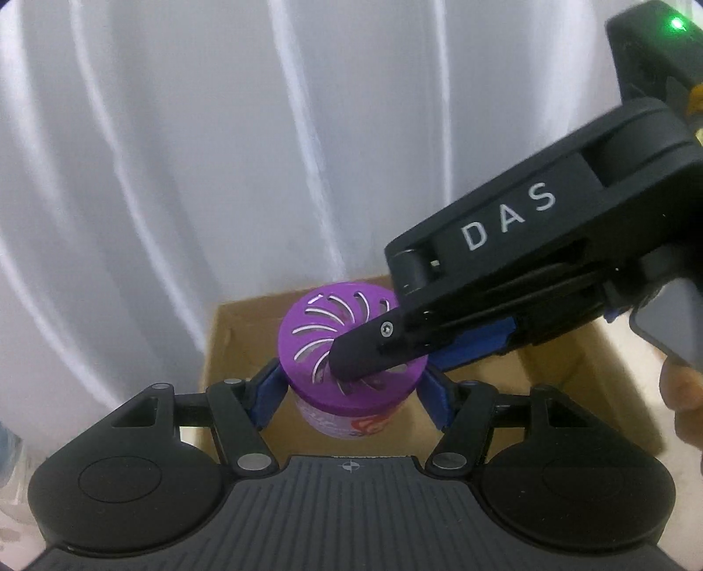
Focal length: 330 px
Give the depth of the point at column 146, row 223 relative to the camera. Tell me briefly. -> Somewhere near 35.8 cm.
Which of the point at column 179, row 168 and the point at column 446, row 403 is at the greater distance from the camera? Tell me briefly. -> Probably the point at column 179, row 168.
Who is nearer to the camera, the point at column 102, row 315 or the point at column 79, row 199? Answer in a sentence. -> I'd say the point at column 79, row 199.
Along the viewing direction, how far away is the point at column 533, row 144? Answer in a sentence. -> Its depth is about 35.8 cm.
